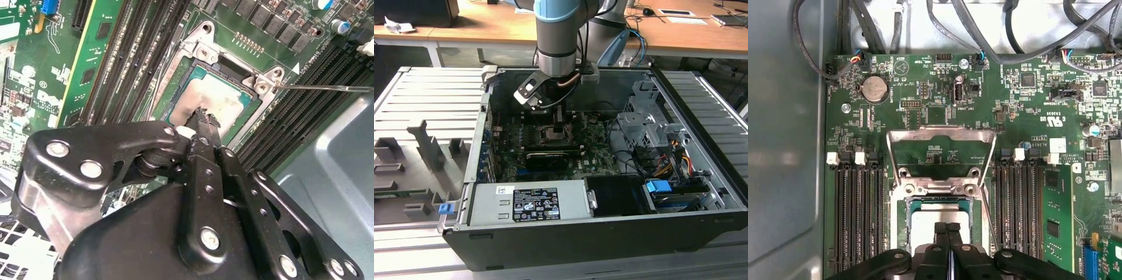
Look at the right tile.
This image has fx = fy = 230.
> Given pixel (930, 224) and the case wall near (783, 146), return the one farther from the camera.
pixel (930, 224)
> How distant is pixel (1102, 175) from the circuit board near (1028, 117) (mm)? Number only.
74
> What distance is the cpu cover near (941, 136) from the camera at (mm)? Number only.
183
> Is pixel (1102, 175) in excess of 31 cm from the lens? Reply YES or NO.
NO.
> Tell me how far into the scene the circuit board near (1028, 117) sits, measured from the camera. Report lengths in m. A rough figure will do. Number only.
0.18
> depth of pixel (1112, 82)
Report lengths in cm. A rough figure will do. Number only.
19
